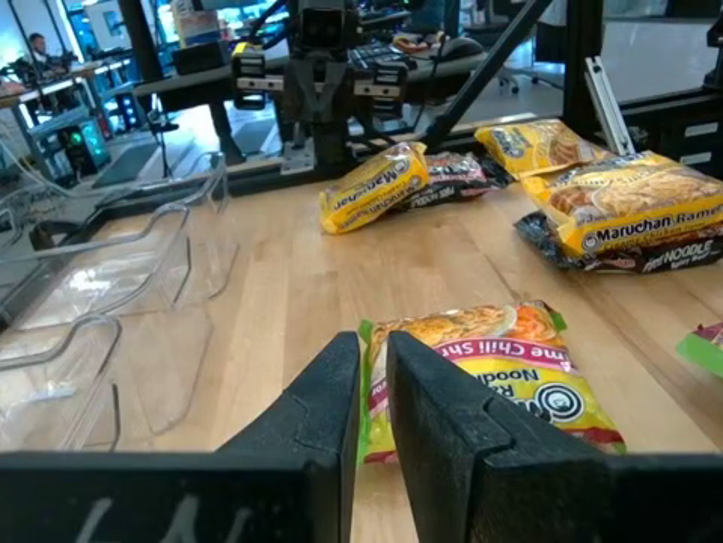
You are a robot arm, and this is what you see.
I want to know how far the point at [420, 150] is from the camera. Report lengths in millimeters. 601
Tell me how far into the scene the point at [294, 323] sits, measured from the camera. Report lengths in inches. 15.6
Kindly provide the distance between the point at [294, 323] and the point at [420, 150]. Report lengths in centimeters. 30.6
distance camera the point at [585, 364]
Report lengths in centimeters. 31.2
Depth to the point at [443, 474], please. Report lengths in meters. 0.070
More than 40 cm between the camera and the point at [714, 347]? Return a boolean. false
